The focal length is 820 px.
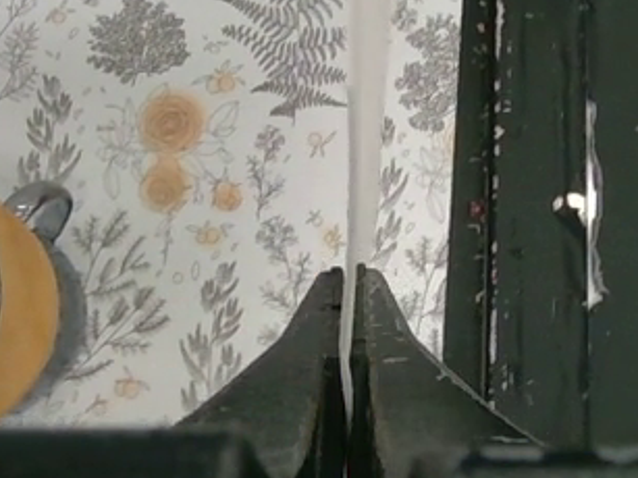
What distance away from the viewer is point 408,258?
503 mm

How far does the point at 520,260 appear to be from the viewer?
1.651ft

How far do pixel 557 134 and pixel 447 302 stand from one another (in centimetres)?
13.0

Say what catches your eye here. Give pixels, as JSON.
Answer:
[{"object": "flat white paper coffee filter", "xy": [366, 40]}]

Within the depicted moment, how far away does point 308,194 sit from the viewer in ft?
1.661

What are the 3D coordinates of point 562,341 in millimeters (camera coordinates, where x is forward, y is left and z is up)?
(496, -149, -63)

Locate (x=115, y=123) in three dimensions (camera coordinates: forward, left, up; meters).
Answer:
(0.507, 0.126, 0.072)

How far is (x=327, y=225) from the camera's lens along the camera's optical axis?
1.652 feet

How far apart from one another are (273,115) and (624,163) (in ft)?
0.747

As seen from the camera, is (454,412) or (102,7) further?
(102,7)

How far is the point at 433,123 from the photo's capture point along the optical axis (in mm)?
516

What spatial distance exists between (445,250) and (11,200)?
0.251 metres

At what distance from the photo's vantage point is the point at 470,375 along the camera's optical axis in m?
0.498

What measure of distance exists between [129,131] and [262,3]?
11.9cm

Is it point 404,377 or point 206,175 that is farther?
point 206,175

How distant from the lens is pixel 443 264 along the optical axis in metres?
0.503

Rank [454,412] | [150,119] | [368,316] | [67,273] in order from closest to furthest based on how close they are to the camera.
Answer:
[454,412]
[368,316]
[67,273]
[150,119]

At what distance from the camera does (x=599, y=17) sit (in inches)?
20.84
